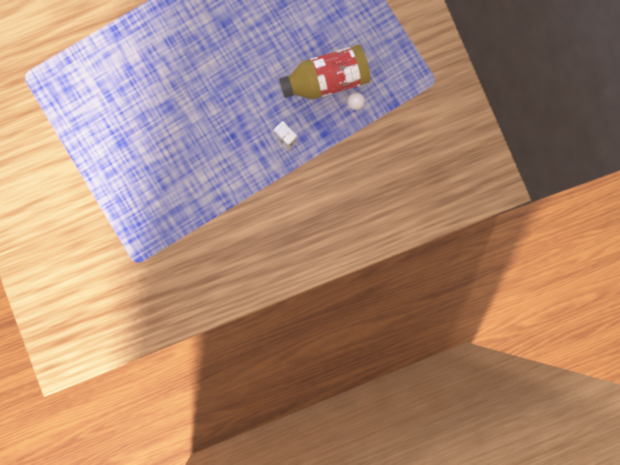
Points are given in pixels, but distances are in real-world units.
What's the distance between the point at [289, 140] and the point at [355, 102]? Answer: About 0.118 m
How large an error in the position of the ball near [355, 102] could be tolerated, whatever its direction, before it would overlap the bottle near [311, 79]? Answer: About 0.007 m
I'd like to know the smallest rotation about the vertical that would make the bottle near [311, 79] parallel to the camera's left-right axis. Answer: About 17 degrees
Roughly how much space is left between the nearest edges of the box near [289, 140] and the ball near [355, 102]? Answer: About 0.093 m
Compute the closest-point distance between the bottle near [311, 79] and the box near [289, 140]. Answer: About 0.039 m
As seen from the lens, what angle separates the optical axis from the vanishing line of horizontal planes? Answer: About 85 degrees
